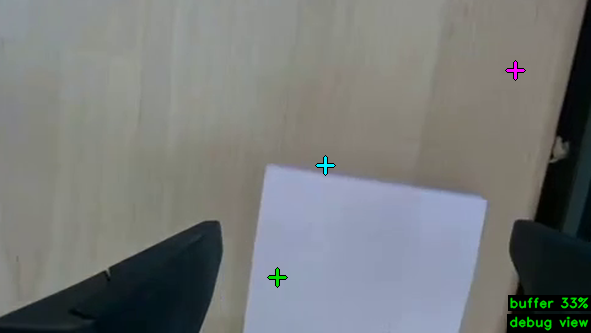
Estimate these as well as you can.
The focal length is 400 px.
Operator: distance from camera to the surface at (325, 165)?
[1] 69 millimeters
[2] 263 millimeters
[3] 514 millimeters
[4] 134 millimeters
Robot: 4
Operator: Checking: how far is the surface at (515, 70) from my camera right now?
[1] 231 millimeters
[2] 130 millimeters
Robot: 2
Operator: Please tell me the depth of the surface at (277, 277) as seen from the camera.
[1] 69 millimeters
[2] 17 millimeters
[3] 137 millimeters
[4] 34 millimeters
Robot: 3
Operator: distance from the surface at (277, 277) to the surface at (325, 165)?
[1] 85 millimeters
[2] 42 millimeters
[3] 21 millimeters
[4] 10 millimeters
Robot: 2
